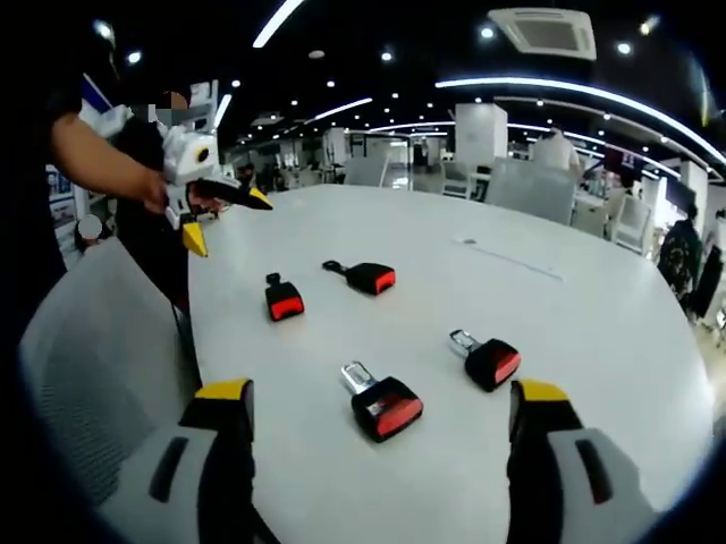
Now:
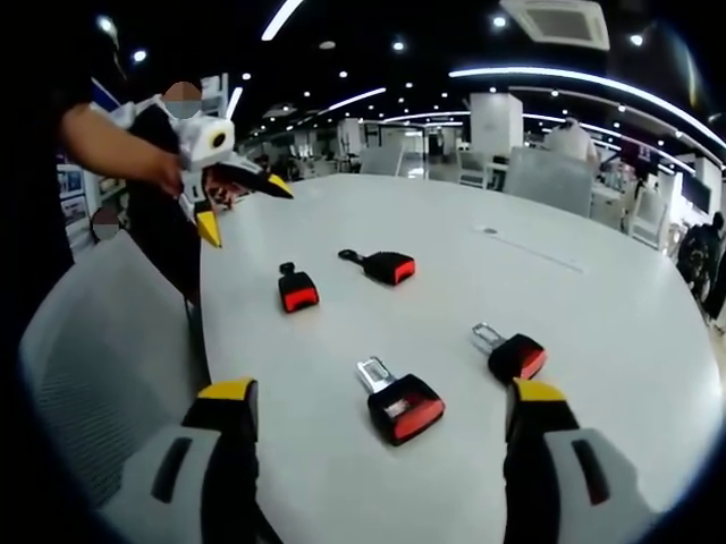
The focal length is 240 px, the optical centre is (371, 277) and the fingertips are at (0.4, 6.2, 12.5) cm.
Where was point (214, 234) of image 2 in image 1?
[201, 244]
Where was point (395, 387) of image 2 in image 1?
[376, 388]
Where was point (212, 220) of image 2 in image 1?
[198, 231]
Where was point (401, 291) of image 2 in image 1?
[382, 301]
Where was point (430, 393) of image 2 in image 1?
[409, 394]
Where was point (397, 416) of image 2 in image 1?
[379, 414]
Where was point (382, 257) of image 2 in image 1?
[365, 268]
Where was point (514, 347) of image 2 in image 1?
[489, 351]
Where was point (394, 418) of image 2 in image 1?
[376, 416]
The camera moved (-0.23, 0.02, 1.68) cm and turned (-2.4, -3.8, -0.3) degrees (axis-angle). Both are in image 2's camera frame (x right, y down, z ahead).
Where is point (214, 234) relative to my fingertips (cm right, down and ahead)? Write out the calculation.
Same point in image 1: (201, 244)
Lens distortion: too large to triangulate
Depth by eye ≈ 23.5 cm
Right of the camera ≈ -18.3 cm
Down from the camera ≈ -5.1 cm
Offset = (right, down, depth) - fingertips = (-18.3, -5.1, 23.5) - (0.4, 6.2, 12.5) = (-18.7, -11.3, 11.0) cm
Between the fingers? no
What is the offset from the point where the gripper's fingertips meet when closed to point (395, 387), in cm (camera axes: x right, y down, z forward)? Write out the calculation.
Same point in image 1: (376, 388)
Lens distortion: too large to triangulate
Depth by eye ≈ 17.7 cm
Right of the camera ≈ 1.9 cm
Down from the camera ≈ 8.8 cm
Offset = (right, down, depth) - fingertips = (1.9, 8.8, 17.7) - (0.4, 6.2, 12.5) = (1.5, 2.6, 5.2) cm
Between the fingers? no
